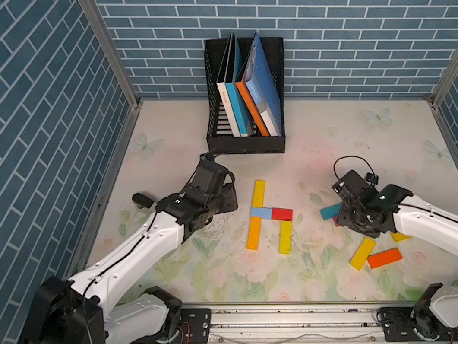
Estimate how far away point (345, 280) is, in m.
0.83
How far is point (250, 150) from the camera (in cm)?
105.9
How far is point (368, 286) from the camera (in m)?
0.82
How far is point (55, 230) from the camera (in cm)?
82.2
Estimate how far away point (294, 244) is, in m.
0.89
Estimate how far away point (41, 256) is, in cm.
77.4
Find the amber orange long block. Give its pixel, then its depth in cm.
(254, 234), 89.7 cm
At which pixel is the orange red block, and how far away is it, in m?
(376, 260), 0.860 m
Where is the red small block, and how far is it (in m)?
(278, 214), 0.937 m
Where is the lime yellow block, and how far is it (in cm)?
(286, 227), 90.7 cm
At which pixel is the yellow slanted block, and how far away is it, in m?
(358, 261), 0.852 m
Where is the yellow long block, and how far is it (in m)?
(257, 201), 0.959 m
